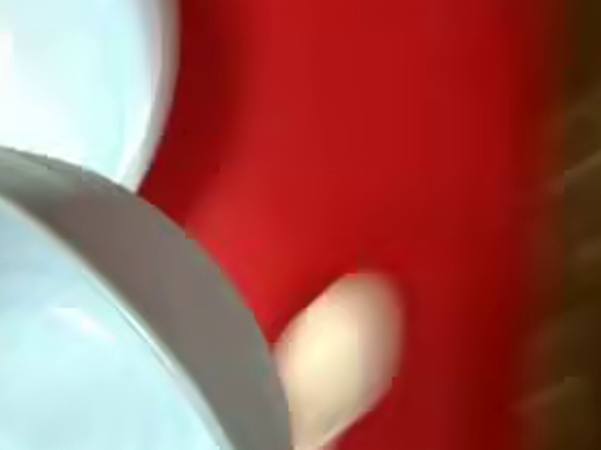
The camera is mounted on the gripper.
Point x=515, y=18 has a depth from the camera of 23.6 centimetres.
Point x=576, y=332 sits 22.7 centimetres from the camera.
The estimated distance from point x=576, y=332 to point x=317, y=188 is 9.7 centimetres.
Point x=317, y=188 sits 24.2 centimetres from the camera.
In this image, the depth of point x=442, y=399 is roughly 23.1 centimetres.
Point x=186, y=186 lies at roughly 25.0 centimetres from the camera.
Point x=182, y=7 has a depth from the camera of 25.3 centimetres.
